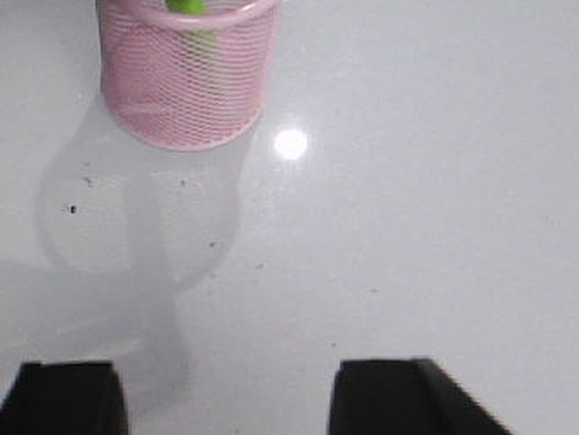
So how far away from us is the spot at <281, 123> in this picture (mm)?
414 mm

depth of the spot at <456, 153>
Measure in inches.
16.6 in

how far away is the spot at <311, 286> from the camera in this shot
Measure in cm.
37.7 cm

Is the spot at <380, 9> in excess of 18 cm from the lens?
yep

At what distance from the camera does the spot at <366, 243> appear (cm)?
39.1 cm

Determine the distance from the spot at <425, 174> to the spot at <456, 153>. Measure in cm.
2.1 cm

